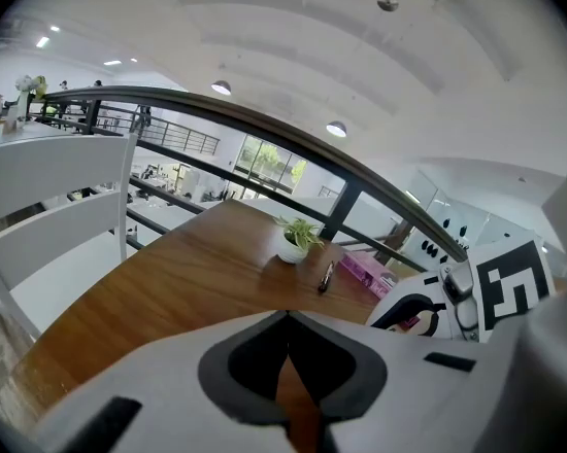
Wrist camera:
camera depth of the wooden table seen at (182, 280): 6 in.
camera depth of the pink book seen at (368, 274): 13 in.
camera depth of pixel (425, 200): 116 in.
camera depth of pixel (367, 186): 20 in.
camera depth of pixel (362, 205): 82 in.
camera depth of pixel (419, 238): 123 in.
